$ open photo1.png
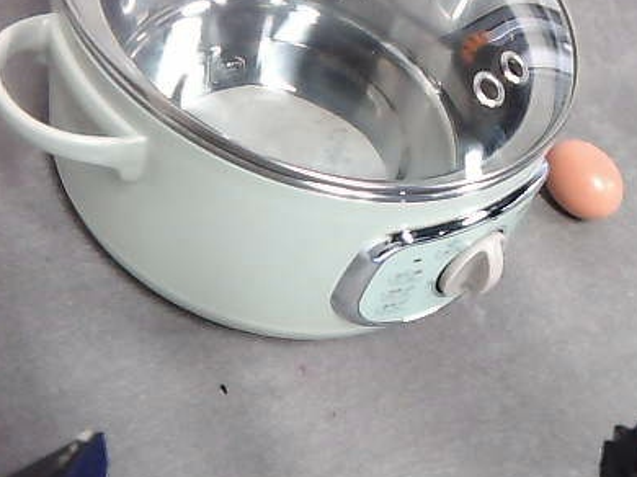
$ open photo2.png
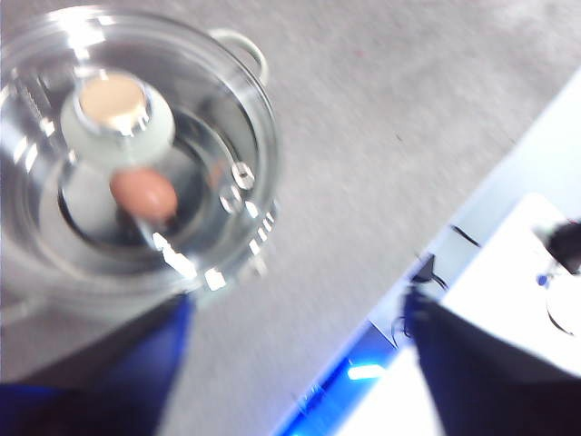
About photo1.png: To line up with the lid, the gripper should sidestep right.
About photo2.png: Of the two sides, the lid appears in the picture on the left.
